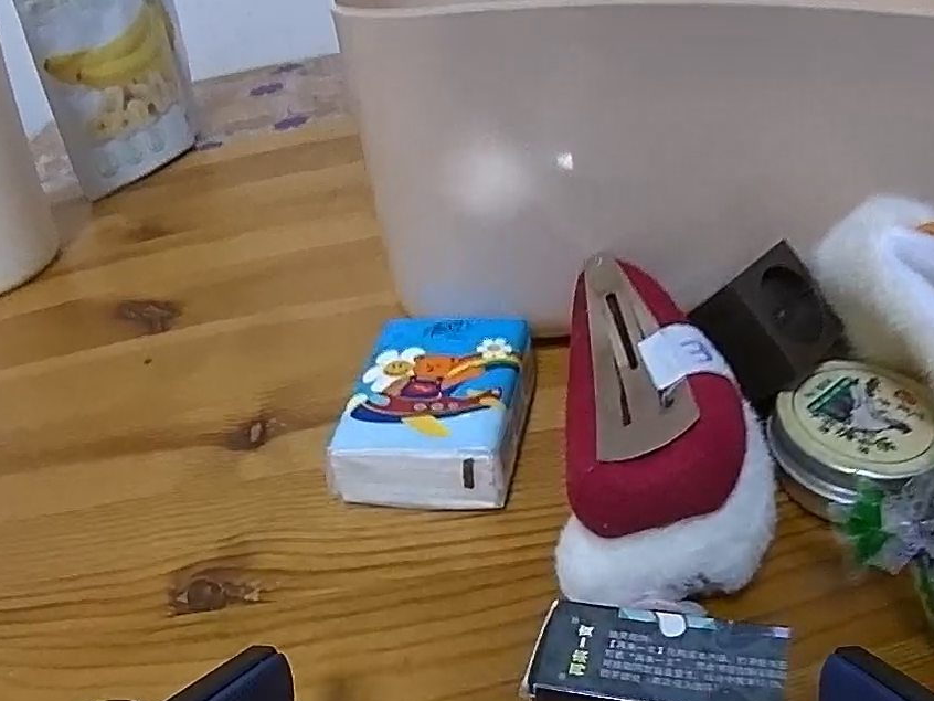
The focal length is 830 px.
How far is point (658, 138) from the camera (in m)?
0.217
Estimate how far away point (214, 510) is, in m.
0.228
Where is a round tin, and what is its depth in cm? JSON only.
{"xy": [861, 436], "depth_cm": 20.9}
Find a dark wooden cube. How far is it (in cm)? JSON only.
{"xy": [770, 310], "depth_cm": 21.9}
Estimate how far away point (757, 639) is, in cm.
16.1
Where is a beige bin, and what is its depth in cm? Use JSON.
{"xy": [724, 99], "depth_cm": 20.8}
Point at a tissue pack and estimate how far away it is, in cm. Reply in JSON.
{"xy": [433, 424], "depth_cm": 21.6}
